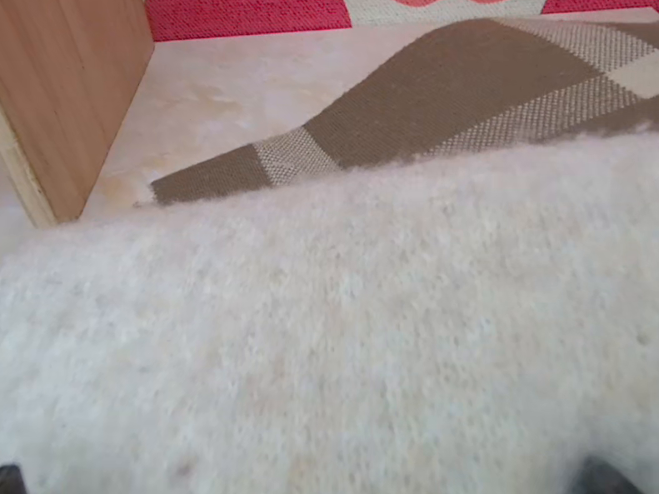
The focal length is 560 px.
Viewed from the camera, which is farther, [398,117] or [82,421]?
[398,117]

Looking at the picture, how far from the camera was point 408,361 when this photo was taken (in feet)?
0.376

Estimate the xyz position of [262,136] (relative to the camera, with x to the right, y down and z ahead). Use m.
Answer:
(-0.042, -0.066, 0.342)

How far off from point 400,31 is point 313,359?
1.175 ft

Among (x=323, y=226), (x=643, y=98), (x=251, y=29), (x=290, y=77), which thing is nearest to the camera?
(x=323, y=226)

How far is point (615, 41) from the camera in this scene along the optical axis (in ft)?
0.886

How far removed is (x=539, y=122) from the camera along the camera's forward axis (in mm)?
238

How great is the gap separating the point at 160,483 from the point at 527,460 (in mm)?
65

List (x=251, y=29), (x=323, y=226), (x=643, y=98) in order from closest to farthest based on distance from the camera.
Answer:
(x=323, y=226), (x=643, y=98), (x=251, y=29)

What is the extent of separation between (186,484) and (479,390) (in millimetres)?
57

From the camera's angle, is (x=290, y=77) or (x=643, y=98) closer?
(x=643, y=98)

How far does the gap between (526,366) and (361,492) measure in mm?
38

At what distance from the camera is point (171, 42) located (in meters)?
0.471

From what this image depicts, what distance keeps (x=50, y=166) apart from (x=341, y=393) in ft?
0.722

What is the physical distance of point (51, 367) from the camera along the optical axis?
116 millimetres

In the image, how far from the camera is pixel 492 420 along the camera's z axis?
10.8 cm

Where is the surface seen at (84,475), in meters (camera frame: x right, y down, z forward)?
(-0.046, 0.039, 0.105)

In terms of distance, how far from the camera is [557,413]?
0.354 ft

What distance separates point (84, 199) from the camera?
11.94 inches

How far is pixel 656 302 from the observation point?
0.384ft

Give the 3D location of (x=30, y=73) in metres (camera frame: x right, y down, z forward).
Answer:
(-0.141, -0.076, 0.247)

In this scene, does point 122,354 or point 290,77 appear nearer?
point 122,354

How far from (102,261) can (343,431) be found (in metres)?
0.065
